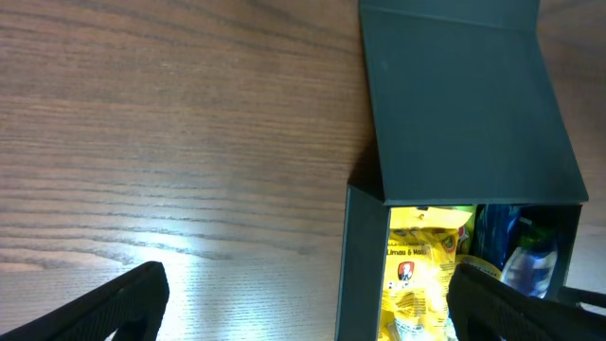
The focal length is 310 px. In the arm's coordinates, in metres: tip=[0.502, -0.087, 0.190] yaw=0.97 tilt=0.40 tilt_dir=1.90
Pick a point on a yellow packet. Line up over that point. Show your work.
Yellow packet: at (421, 245)
Where the gripper would land: (252, 178)
Gap right in the image: about 0.142 m
Gap up in the image: about -0.054 m
Image right, in the arm's axes = (cos(yaw), sin(yaw)) = (cos(0.97), sin(0.97)) = (0.565, 0.825)
Image up, in the arm's axes = (-sin(yaw), cos(yaw)) = (-0.825, 0.565)
Move = gap right * image right + gap up * image up = 0.142 * (0.565, 0.825) + (-0.054) * (-0.825, 0.565) = (0.125, 0.087) m
Target = tip + move = (0.502, -0.087) + (0.125, 0.087) = (0.627, 0.000) m
Length of the move = sqrt(0.125^2 + 0.087^2) = 0.152 m
Lined up before the move (within 0.02 m)? 0.152 >= 0.02, so no
